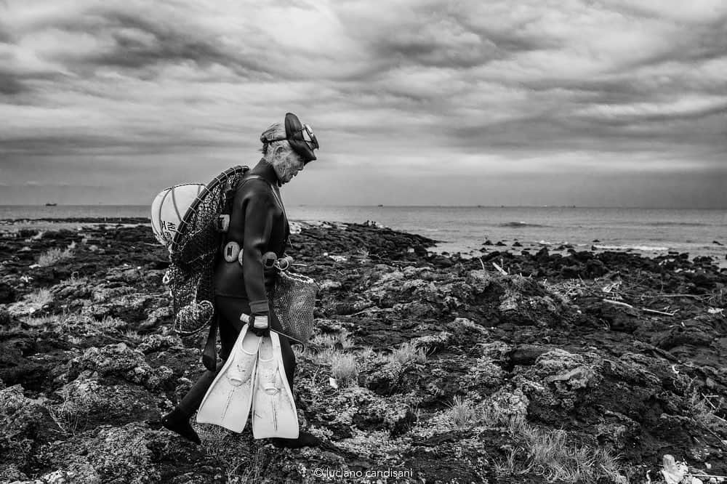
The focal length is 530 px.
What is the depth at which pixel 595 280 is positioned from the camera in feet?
56.7

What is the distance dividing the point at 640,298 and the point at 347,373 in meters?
9.62

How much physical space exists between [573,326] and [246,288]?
6.79 metres

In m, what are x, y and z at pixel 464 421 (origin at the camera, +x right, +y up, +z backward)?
(0.92, -1.64, -4.86)

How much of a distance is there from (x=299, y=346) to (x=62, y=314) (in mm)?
4822

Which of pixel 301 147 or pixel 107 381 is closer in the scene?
pixel 301 147

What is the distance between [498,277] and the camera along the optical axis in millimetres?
9477

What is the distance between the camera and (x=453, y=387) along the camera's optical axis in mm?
5520

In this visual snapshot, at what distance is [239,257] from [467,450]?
93.6 inches

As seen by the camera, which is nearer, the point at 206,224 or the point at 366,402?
the point at 206,224

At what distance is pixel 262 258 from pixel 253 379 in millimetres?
876

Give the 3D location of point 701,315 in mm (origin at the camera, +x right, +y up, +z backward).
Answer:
(6774, -1466, -10711)

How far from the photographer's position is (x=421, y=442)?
456 cm

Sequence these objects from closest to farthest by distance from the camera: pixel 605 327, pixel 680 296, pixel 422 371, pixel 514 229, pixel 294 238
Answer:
pixel 422 371 → pixel 605 327 → pixel 680 296 → pixel 294 238 → pixel 514 229

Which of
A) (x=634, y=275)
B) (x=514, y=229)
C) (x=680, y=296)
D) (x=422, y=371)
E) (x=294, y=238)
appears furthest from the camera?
(x=514, y=229)

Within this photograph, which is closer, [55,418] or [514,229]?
[55,418]

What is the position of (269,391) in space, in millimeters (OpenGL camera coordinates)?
(-674, -1069, -3820)

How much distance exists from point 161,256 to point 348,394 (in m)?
13.1

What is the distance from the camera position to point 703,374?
261 inches

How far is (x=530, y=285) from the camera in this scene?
940 cm

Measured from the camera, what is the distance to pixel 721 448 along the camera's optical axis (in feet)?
15.5

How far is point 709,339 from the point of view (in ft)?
28.3

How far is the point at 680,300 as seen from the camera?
41.3ft
